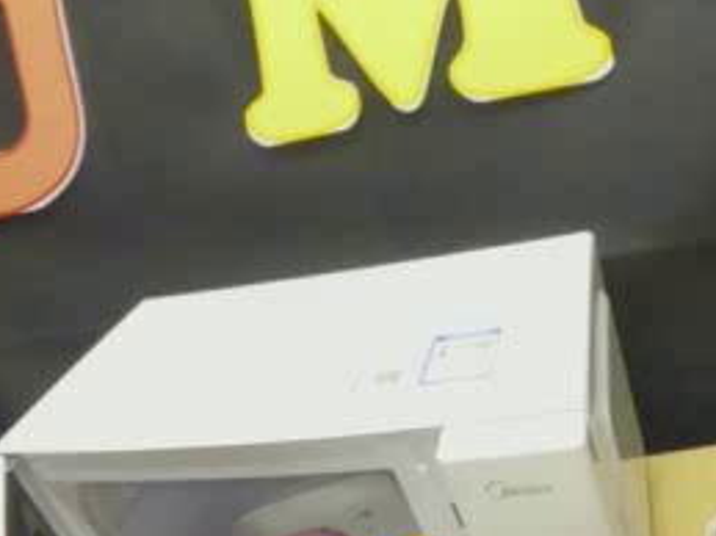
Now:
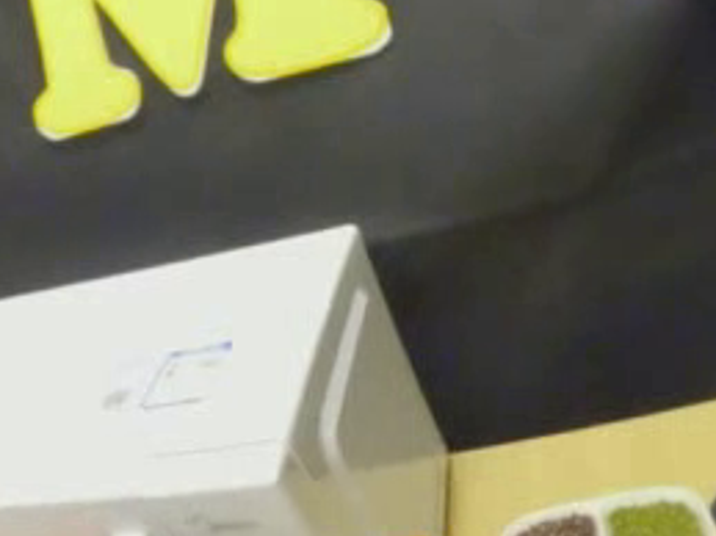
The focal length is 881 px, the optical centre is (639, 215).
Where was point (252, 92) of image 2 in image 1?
[474, 111]
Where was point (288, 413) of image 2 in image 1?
[582, 388]
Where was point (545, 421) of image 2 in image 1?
out of view
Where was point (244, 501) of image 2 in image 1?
[540, 467]
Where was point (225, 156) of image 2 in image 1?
[441, 170]
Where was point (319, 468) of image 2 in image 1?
[594, 446]
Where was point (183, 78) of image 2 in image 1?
[405, 94]
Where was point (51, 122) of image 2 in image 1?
[263, 128]
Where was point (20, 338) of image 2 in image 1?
[245, 322]
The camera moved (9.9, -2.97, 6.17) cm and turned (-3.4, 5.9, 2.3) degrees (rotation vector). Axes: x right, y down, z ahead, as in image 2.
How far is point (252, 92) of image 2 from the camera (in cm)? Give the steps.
Same point in image 1: (474, 111)
Lens distortion: too large to triangulate
Depth by eye ~ 70.4 cm
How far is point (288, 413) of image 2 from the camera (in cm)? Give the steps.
Same point in image 1: (582, 388)
Lens distortion: too large to triangulate
Depth by eye ~ 41.2 cm
